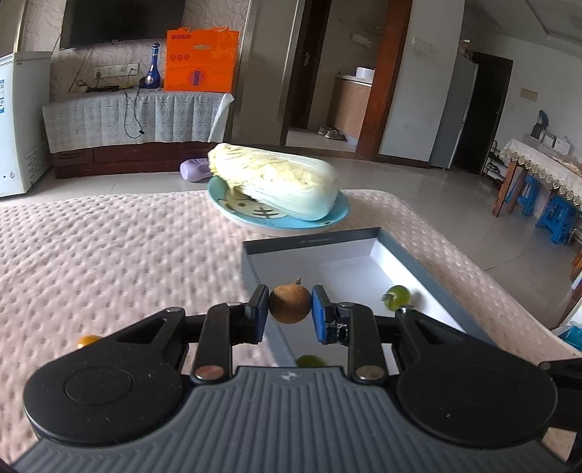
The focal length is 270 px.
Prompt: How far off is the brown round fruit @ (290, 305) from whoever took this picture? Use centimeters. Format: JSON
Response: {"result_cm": 13.2}

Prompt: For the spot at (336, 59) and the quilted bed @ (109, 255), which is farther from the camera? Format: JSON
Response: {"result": "spot at (336, 59)"}

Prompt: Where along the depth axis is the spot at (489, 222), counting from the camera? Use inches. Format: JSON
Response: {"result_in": 76.3}

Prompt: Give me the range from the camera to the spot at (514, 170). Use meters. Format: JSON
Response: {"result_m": 1.759}

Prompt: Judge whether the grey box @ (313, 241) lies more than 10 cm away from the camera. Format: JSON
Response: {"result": true}

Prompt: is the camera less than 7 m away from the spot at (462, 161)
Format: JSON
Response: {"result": true}

